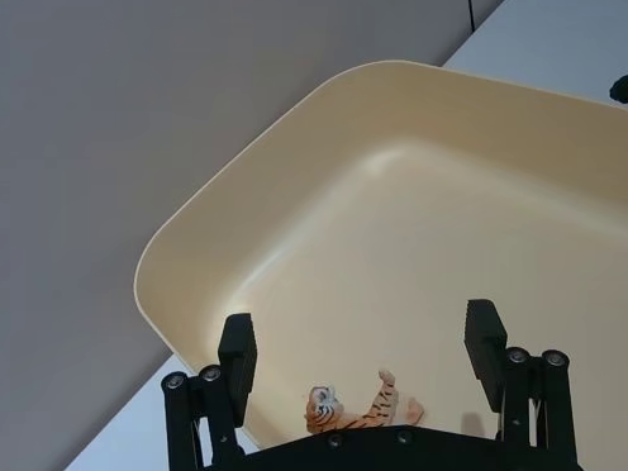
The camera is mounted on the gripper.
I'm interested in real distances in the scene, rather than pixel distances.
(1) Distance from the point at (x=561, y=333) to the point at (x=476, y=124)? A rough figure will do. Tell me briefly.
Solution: approx 15 cm
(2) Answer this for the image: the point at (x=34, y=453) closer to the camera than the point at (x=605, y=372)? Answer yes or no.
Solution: No
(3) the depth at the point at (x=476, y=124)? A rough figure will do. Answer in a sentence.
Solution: It's about 34 cm away.
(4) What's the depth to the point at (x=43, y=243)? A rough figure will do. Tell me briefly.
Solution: Maybe 27 cm.
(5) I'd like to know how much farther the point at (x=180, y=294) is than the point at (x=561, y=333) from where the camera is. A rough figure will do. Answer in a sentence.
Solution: The point at (x=180, y=294) is 5 cm farther back.
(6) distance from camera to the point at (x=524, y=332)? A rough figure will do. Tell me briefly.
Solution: Somewhere near 29 cm.
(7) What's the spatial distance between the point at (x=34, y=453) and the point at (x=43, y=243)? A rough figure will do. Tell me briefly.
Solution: Close to 14 cm.
